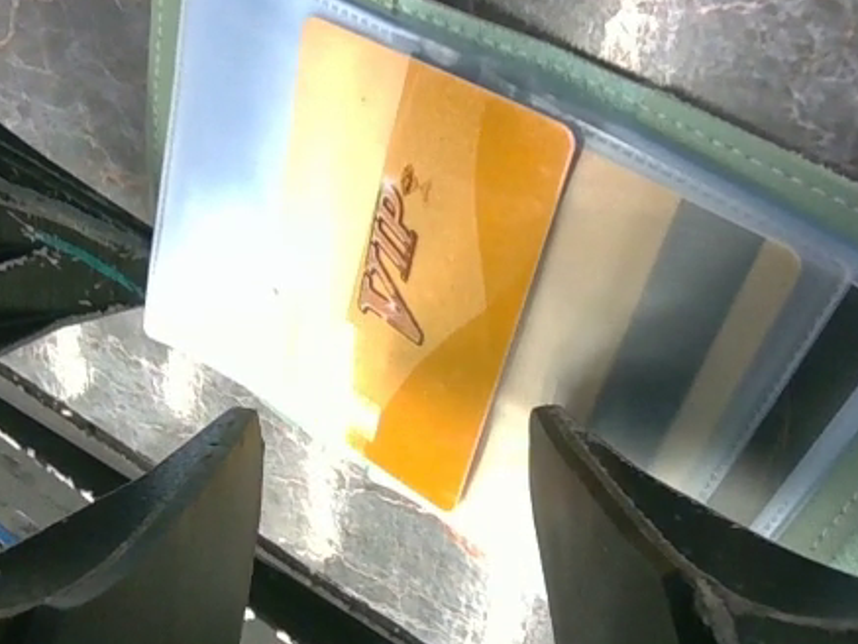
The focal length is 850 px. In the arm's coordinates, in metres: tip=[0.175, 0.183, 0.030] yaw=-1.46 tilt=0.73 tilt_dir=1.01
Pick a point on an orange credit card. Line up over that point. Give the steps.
Orange credit card: pixel (429, 165)
Going straight down, the gripper lands at: (451, 383)
Offset right in the picture: about -0.006 m
Offset up in the picture: about 0.041 m
Picture right, in the arm's axes = (cos(yaw), sin(yaw)) = (cos(-1.46), sin(-1.46)) = (0.111, -0.994)
Picture up, in the arm's axes = (-sin(yaw), cos(yaw)) = (0.994, 0.111)
Move = offset right * picture right + offset up * picture up = -0.006 * (0.111, -0.994) + 0.041 * (0.994, 0.111) = (0.040, 0.011) m
New position = tip + move = (0.175, 0.183) + (0.040, 0.011) = (0.215, 0.194) m
Distance to move = sqrt(0.040^2 + 0.011^2) = 0.041 m
Lined up before the move (within 0.02 m)? 0.041 >= 0.02, so no
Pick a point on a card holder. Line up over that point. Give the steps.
Card holder: pixel (845, 264)
Going straight down, the gripper lands at: (451, 383)
Offset right in the picture: about 0.061 m
Offset up in the picture: about 0.036 m
Picture right, in the arm's axes = (cos(yaw), sin(yaw)) = (cos(-1.46), sin(-1.46)) = (0.111, -0.994)
Picture up, in the arm's axes = (-sin(yaw), cos(yaw)) = (0.994, 0.111)
Move = offset right * picture right + offset up * picture up = 0.061 * (0.111, -0.994) + 0.036 * (0.994, 0.111) = (0.043, -0.057) m
New position = tip + move = (0.175, 0.183) + (0.043, -0.057) = (0.218, 0.126) m
Distance to move = sqrt(0.043^2 + (-0.057)^2) = 0.071 m
Lined up before the move (within 0.02 m)? 0.071 >= 0.02, so no
